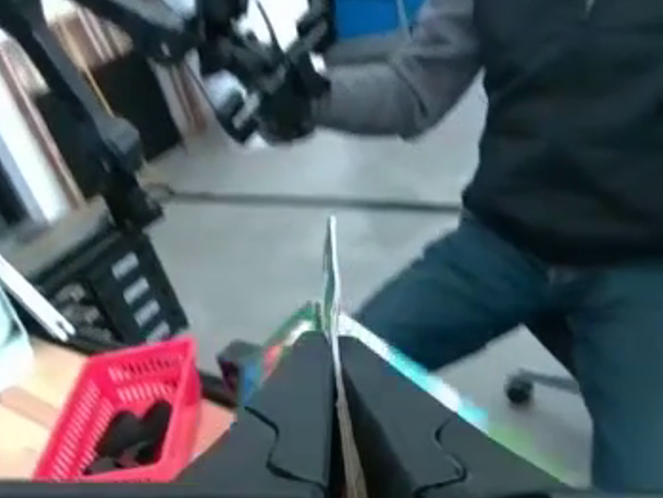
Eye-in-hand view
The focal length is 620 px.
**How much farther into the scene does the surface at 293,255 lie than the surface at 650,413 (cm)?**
165 cm

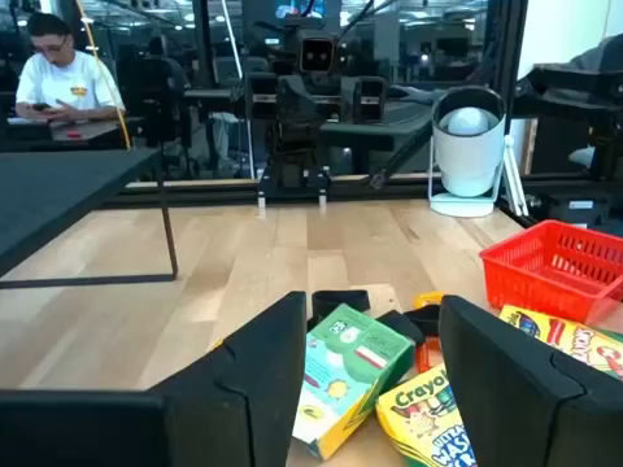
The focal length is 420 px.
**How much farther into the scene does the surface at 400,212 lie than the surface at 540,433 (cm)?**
54 cm

